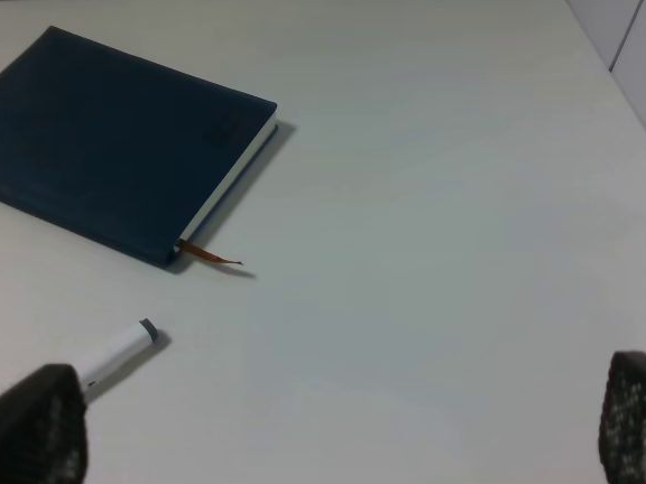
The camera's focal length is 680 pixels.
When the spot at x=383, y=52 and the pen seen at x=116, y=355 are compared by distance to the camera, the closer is the pen seen at x=116, y=355.
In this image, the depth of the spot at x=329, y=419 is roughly 384 millimetres.
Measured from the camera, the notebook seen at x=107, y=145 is 491 millimetres away.
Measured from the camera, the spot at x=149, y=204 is 459 millimetres away.
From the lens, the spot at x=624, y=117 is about 555 millimetres away.
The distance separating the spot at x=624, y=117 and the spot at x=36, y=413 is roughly 548 millimetres.
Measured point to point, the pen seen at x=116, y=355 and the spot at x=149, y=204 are 111 millimetres apart.
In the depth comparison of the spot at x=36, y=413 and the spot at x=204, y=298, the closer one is the spot at x=36, y=413.
